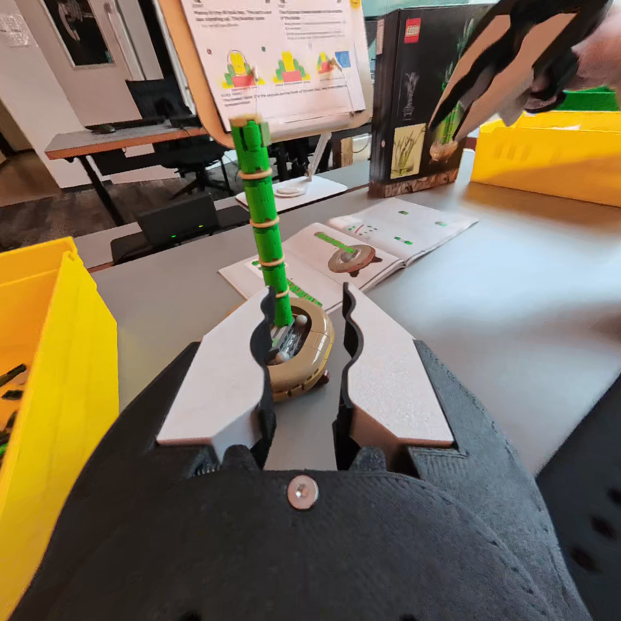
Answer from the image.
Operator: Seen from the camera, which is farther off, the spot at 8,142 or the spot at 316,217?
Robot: The spot at 8,142.
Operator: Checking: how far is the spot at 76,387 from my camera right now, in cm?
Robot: About 16.3 centimetres.
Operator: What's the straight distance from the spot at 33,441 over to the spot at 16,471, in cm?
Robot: About 1.5 centimetres.
